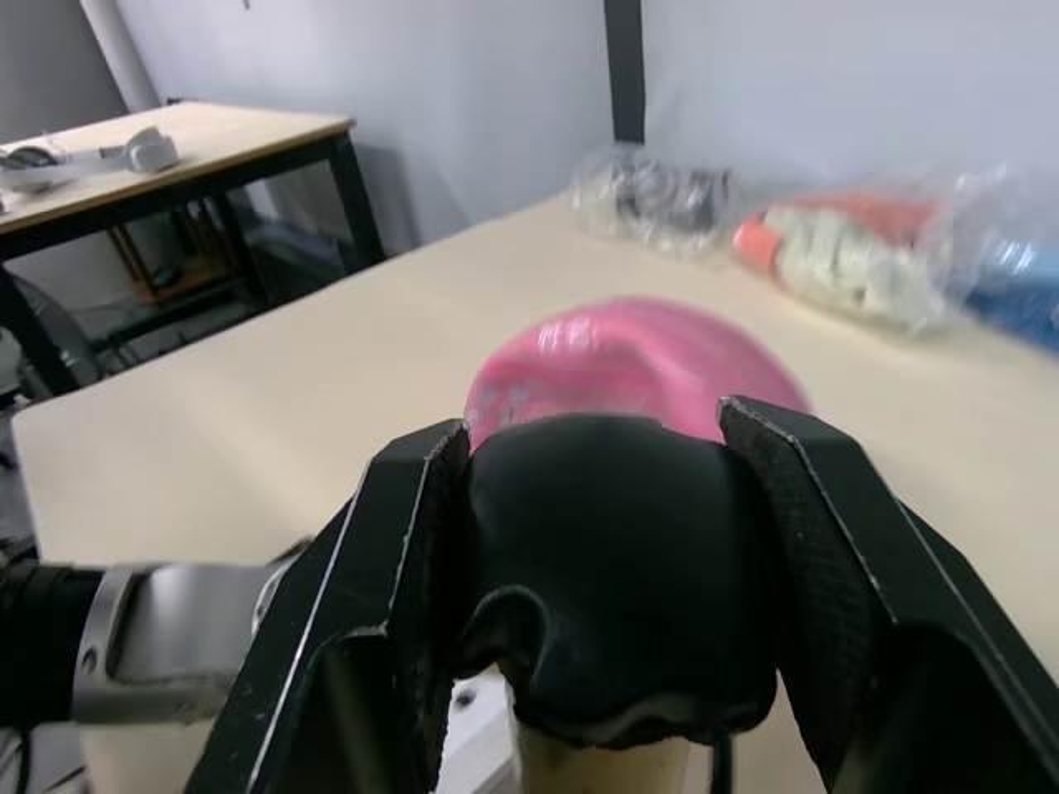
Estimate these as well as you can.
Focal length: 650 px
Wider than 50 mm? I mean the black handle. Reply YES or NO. NO
